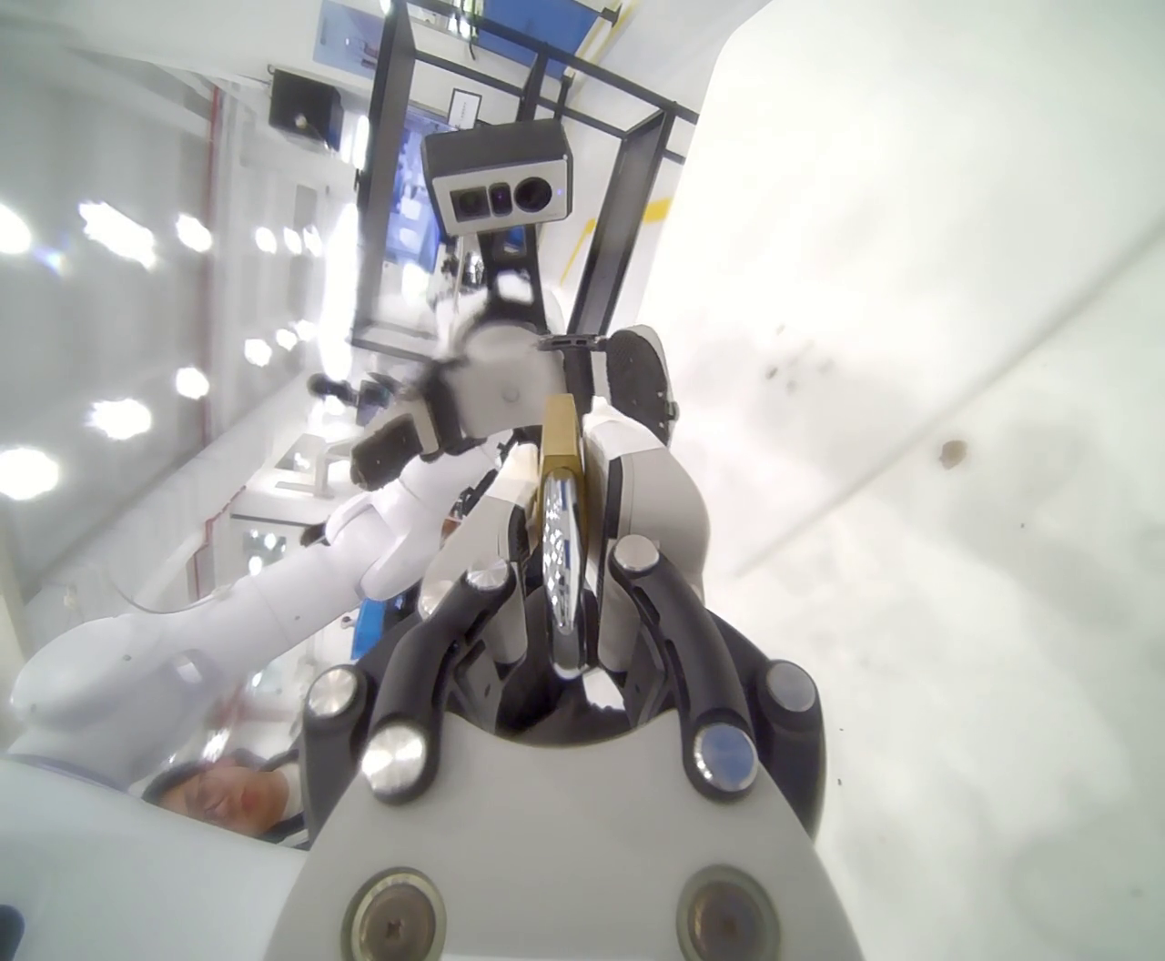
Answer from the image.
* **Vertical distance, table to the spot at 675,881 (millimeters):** 199
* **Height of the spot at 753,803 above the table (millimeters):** 187
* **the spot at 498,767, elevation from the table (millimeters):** 217
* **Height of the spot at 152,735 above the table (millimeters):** 413
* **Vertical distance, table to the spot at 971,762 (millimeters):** 0
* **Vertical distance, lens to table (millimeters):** 233
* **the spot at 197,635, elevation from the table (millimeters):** 398
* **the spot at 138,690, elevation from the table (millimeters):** 425
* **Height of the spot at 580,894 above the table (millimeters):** 209
